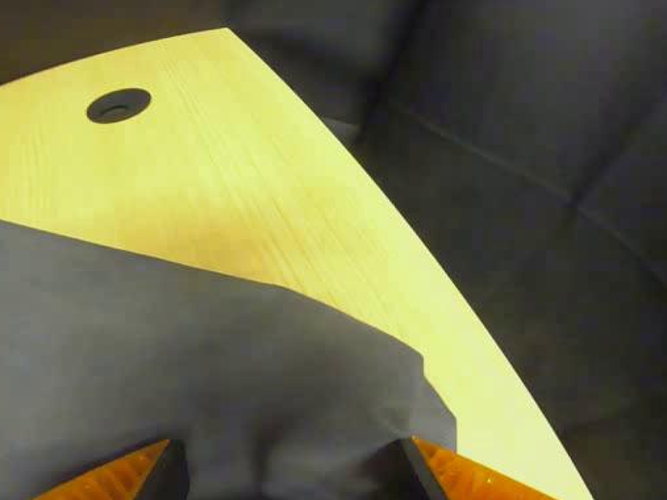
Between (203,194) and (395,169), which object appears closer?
(203,194)

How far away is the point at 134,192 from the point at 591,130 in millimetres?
396

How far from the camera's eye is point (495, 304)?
44.0 centimetres

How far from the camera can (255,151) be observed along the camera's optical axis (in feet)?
0.849

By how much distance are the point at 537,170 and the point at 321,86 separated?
0.293 m

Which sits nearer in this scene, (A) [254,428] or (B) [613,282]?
(A) [254,428]

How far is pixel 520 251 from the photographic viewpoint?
1.350ft

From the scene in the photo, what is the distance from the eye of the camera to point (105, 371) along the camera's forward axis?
0.147 m

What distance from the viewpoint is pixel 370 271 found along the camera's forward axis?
0.208m

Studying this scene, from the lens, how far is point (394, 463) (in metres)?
0.136

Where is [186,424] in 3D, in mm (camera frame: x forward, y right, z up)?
(140, -55, -75)

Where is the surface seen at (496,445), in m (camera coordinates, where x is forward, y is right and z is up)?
(0.158, 0.075, -0.096)

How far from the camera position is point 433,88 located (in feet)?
1.428

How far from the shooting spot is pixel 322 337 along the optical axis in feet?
0.556

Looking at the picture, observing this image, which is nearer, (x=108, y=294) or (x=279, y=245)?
(x=108, y=294)

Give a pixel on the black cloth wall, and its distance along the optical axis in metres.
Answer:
(600, 182), 0.350 metres

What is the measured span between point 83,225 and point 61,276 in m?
0.049

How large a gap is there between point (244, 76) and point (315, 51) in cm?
18.5
